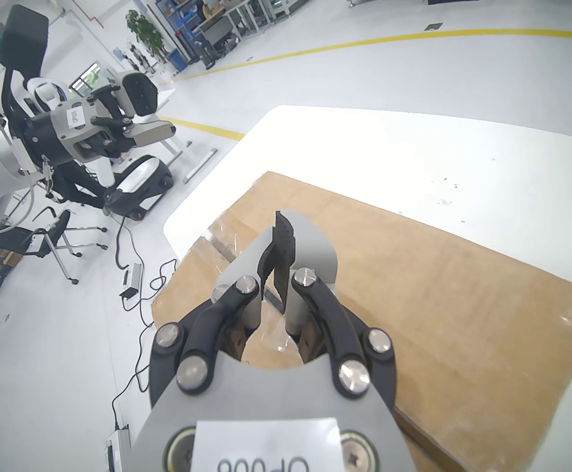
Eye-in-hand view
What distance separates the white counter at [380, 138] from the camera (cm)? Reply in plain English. From the lens, the white counter at [380, 138] is about 44.0 centimetres away.
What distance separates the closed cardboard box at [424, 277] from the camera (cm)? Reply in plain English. From the lens, the closed cardboard box at [424, 277] is about 13.9 centimetres away.
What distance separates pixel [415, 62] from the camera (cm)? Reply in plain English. From the lens, pixel [415, 62] is about 145.1 centimetres away.
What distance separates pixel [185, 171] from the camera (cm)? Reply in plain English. From the lens, pixel [185, 171] is about 227.0 centimetres away.
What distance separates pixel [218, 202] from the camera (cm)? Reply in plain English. From the lens, pixel [218, 202] is about 61.5 centimetres away.
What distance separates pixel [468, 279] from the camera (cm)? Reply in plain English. From the lens, pixel [468, 279] is about 12.6 centimetres away.
